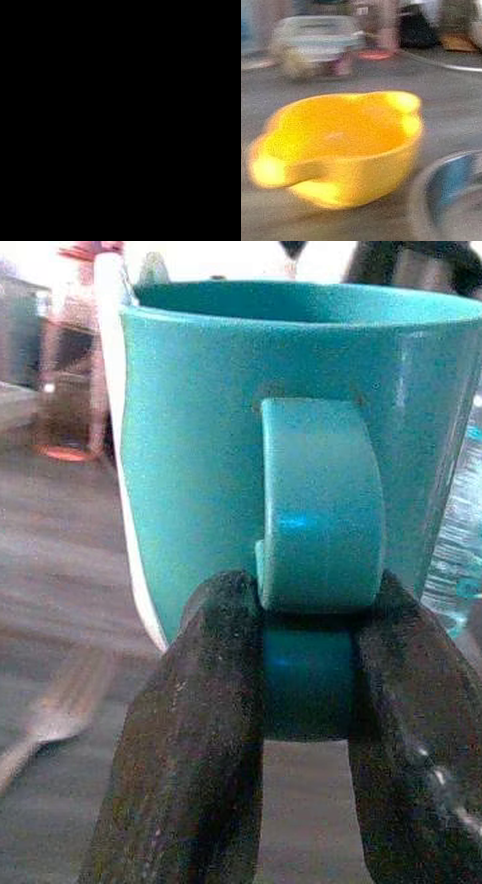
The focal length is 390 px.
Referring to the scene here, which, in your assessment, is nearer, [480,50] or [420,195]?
[420,195]

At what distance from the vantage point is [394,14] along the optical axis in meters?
0.612

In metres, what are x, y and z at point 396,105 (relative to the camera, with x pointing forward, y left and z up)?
(0.306, -0.027, 0.012)

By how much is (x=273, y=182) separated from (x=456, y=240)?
0.116 m

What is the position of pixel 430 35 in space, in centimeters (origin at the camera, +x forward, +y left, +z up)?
(65.0, -11.4, 14.1)

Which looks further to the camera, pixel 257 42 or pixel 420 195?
pixel 257 42

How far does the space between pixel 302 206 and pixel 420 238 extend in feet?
0.280

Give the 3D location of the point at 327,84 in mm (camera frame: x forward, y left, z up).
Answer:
(491, 44, 46)

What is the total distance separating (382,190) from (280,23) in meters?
0.363

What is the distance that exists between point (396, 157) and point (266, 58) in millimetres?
369

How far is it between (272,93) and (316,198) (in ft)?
0.773

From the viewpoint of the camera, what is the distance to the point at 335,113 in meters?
0.308

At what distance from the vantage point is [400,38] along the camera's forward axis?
635mm

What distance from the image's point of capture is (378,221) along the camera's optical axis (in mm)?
256

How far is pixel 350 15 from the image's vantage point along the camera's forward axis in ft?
1.935

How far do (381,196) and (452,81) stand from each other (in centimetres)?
28.3

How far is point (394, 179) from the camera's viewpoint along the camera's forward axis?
10.05 inches

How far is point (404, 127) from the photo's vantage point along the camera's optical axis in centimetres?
28.7

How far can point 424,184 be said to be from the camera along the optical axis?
257 millimetres

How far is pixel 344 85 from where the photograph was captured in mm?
489
